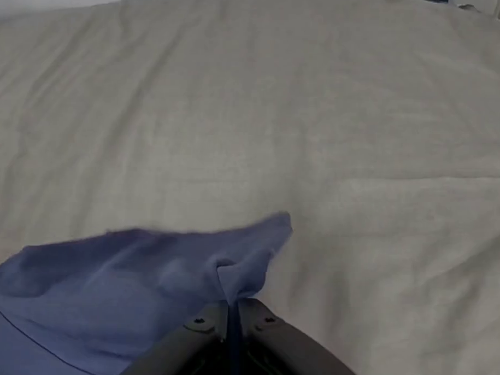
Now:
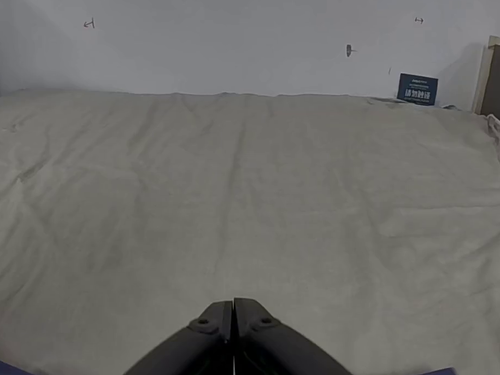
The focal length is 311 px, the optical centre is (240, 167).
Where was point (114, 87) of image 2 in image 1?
[64, 4]
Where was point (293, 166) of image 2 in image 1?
[213, 99]
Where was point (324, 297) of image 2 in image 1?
hidden
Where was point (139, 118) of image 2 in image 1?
[63, 44]
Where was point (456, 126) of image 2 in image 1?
[473, 34]
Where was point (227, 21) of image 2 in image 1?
out of view
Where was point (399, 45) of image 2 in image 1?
out of view
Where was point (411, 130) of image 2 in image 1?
[408, 37]
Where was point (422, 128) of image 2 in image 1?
[427, 34]
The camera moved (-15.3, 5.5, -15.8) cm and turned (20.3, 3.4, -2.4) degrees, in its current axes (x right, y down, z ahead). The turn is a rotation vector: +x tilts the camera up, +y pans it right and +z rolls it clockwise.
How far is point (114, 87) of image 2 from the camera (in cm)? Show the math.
Match in image 1: (64, 4)
Lens distortion: too large to triangulate
Depth by eye ≈ 114.6 cm
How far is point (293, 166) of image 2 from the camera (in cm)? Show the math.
Match in image 1: (213, 99)
Lens distortion: small
With the camera's turn undone = (213, 99) rotated by (-20.3, -3.4, 2.4) degrees = (195, 209)
Shift in x = 195 − 293 = -98 px
Pixels from centre = 195 − 240 = -45 px
Depth = (focal length × move right − pixels from centre × move ahead) ÷ shift = (311 × (-15.3) − (-45) × (-15.8)) ÷ (-98) = (-4758.3 − 711) ÷ (-98) = -5469.3 ÷ (-98) = 55.8 cm
